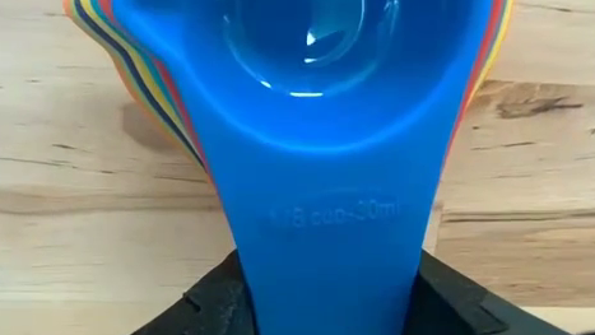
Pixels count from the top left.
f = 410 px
Question: dist pixel 289,279 to pixel 4,268 (cm)? A rough figure will do. Number only.
Answer: 13

Question: dist pixel 310,269 to pixel 124,105 (cm)? A rough figure will do. Number only.
Answer: 9

Question: dist pixel 459,184 to pixel 545,130 (cm)? A rough figure will do. Number only.
Answer: 4

Question: Could you estimate how far pixel 289,279 is from the camera (cm)? A rough figure will do. Number only.
Answer: 8

Question: From the camera, how far is pixel 307,296 (cm)? A rough figure will do. Number only.
Answer: 8

